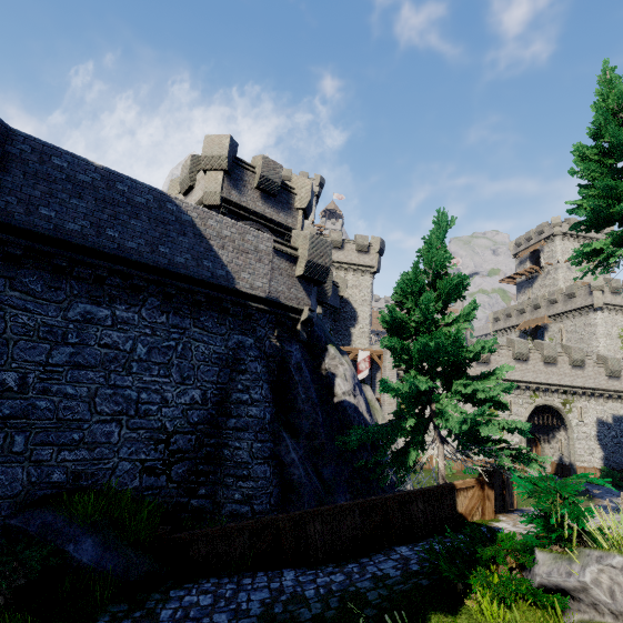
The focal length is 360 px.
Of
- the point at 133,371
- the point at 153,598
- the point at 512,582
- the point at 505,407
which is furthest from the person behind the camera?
the point at 505,407

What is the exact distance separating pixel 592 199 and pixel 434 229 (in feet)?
25.7

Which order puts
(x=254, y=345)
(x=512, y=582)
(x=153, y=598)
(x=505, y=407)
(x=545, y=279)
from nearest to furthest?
(x=512, y=582)
(x=153, y=598)
(x=505, y=407)
(x=254, y=345)
(x=545, y=279)

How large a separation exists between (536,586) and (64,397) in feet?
36.2

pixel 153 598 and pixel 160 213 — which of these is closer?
pixel 153 598

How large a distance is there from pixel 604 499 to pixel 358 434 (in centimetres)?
2437

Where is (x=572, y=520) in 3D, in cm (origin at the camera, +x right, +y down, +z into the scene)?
(400, 321, 541)

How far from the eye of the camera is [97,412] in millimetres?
9806

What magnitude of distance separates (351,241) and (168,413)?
108 ft

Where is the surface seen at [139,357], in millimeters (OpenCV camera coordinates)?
(-5317, 1416, 10761)

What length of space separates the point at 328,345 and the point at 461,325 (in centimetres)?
592

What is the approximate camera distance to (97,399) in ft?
32.3

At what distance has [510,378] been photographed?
3334 cm

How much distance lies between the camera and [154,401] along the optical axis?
35.6 feet

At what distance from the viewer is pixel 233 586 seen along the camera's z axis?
297 inches

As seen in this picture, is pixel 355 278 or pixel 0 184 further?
pixel 355 278

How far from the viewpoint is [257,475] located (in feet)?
36.3

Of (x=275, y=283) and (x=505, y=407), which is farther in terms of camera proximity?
(x=275, y=283)

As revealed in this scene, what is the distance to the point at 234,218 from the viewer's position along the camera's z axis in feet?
61.3

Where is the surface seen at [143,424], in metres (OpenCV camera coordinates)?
(-5.12, 3.46, 10.53)

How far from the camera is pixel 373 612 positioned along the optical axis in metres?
5.83

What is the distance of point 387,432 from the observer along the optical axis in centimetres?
1116

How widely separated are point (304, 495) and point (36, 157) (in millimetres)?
12526
